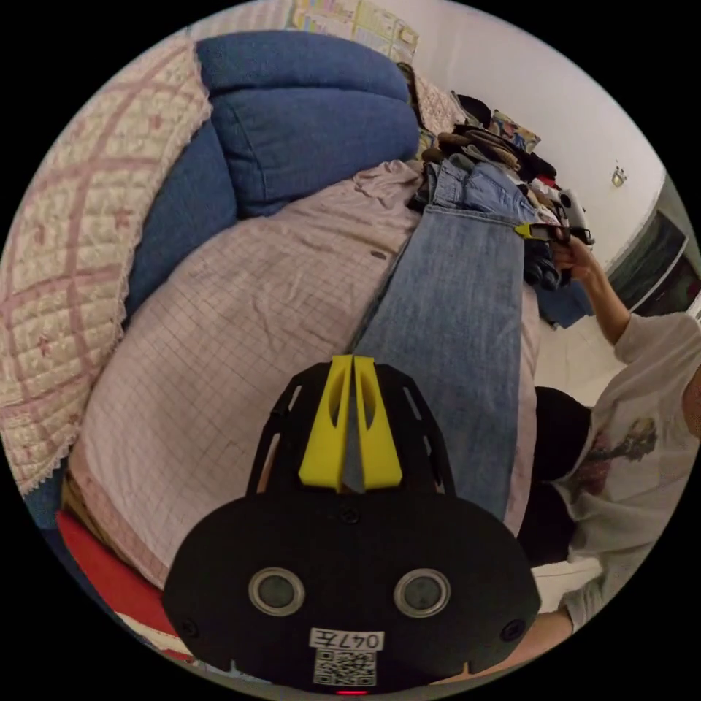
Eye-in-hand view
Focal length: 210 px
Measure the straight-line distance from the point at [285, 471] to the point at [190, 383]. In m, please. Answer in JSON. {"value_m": 0.23}
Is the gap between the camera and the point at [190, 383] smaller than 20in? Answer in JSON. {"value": true}
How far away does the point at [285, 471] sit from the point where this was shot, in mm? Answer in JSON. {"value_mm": 62}
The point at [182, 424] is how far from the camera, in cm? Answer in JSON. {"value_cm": 18}
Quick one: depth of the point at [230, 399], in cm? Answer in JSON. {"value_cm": 21}
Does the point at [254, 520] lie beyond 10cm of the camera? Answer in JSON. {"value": false}
